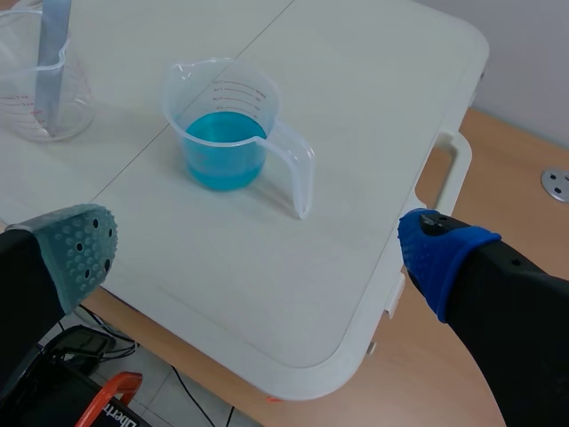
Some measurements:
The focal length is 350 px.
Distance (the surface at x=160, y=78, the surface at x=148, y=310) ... 260 millimetres
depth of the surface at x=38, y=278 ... 82 millimetres
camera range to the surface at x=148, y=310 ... 275 millimetres
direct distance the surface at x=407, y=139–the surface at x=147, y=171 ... 272 millimetres
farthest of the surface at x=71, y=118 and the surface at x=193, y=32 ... The surface at x=193, y=32
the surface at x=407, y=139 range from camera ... 378 millimetres
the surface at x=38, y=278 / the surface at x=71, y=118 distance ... 307 millimetres
